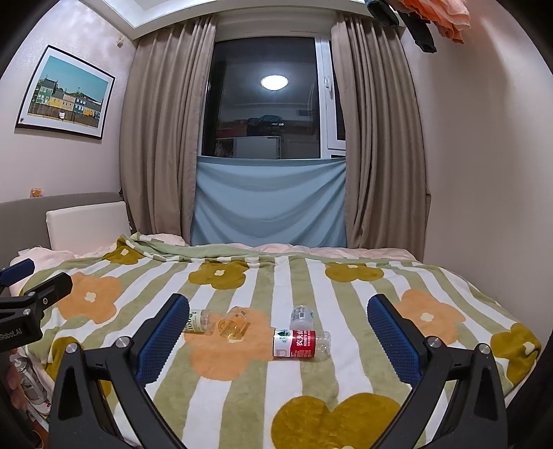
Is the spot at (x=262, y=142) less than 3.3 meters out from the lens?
Yes
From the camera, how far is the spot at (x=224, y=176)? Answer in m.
1.320 meters
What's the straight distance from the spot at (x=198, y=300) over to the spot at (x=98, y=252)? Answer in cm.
66.5 centimeters
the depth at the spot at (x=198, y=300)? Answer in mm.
612 millimeters
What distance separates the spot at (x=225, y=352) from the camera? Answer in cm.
40.9 centimeters
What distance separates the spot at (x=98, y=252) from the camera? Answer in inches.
30.4 inches
